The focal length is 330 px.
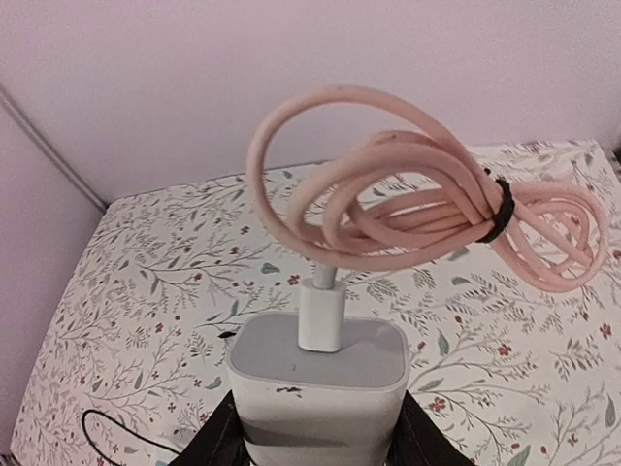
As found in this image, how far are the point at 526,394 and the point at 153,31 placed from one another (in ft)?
2.20

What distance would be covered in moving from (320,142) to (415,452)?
1.696ft

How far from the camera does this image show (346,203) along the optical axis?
0.228 ft

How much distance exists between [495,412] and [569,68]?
17.57 inches

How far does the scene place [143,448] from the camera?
0.35 m

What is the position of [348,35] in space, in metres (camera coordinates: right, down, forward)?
(0.048, -0.254, 0.378)

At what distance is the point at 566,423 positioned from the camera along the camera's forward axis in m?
0.22

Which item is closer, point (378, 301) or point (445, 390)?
point (445, 390)

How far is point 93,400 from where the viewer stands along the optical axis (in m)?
0.42

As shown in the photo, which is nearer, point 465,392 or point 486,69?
point 465,392

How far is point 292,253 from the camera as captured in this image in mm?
471

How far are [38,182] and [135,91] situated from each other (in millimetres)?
406

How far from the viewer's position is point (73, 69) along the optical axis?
0.46 meters

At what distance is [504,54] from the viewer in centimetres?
34.4

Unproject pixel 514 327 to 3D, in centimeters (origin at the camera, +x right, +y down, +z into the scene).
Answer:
(22.0, 10.5, 30.3)

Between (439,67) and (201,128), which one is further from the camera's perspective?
(201,128)

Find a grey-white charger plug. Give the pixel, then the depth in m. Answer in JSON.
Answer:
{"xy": [318, 374], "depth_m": 0.071}

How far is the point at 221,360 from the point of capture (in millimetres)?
402
